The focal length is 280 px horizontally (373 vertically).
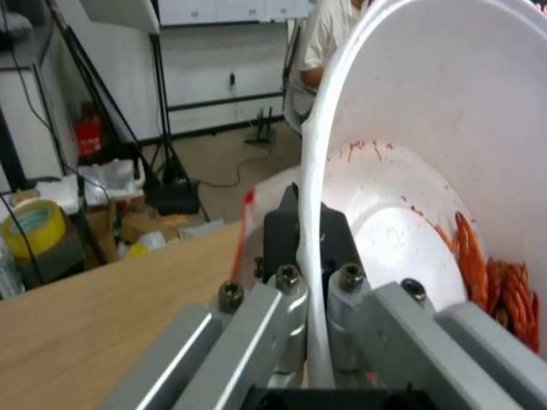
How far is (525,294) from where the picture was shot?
0.614 ft

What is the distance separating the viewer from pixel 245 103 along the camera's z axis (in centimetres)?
289.8

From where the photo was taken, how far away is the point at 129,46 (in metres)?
2.226

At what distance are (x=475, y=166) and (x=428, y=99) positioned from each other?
0.178 feet

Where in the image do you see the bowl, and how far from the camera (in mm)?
[437, 141], 212 mm

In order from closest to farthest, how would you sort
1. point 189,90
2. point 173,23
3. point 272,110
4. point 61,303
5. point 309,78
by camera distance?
point 61,303
point 309,78
point 173,23
point 189,90
point 272,110

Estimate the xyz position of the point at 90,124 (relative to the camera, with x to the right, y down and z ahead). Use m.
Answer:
(-1.387, -0.457, 2.111)

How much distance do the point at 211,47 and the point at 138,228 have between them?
1.536m

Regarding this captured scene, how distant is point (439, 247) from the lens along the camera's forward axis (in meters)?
0.208

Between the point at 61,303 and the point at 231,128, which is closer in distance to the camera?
the point at 61,303

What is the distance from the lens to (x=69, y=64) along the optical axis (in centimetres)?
209.0

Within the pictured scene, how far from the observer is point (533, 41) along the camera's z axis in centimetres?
16.9

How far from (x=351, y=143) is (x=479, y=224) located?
0.363ft

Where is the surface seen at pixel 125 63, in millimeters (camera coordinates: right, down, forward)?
(-1203, -862, 2262)

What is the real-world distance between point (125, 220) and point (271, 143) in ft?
5.251

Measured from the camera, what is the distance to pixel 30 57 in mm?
1286

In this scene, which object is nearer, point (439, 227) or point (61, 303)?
point (439, 227)

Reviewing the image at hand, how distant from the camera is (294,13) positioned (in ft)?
8.620
